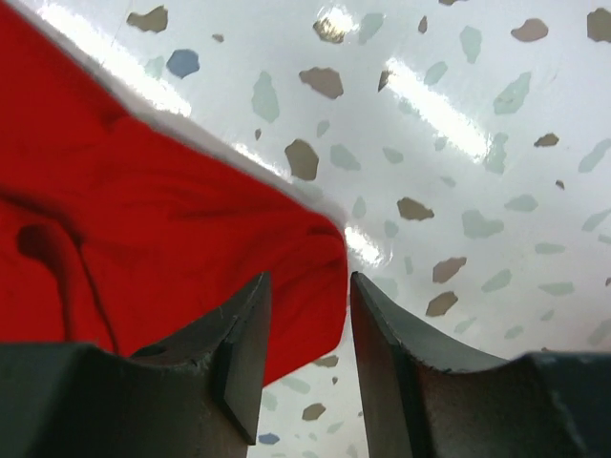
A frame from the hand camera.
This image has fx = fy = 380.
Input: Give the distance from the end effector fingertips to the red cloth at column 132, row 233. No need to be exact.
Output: ~5 inches
